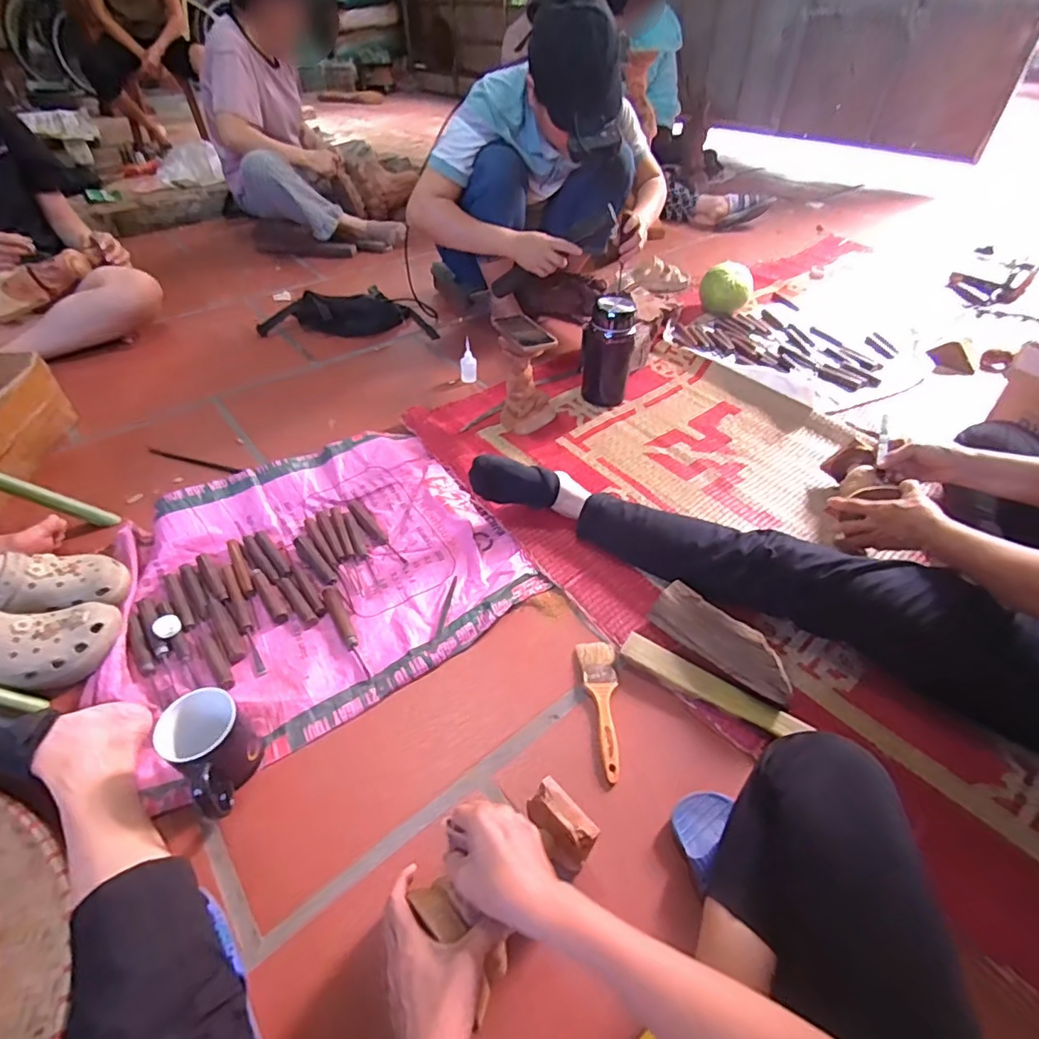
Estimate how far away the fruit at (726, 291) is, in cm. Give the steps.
Opposite edges: (699, 288), (753, 288)
Real size ≈ 15.0 cm
Size in pixels = 753 − 699 = 54 px
Focal length ≈ 540 px
Distance from the camera = focal length × real size / size in pixels = 540 × 15.0 / 54 = 150.0 cm
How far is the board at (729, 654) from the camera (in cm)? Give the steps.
Opposite edges: (654, 602), (792, 689)
Real size ≈ 21.4 cm
Size in pixels = √((792 − 654)² + (689 − 602)²) = 163 px
Distance from the camera = focal length × real size / size in pixels = 540 × 21.4 / 163 = 70.9 cm
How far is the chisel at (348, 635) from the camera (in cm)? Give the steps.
Opposite edges: (330, 585), (367, 674)
Real size ≈ 13.4 cm
Size in pixels = √((367 − 330)² + (674 − 585)²) = 96 px
Distance from the camera = focal length × real size / size in pixels = 540 × 13.4 / 96 = 75.4 cm
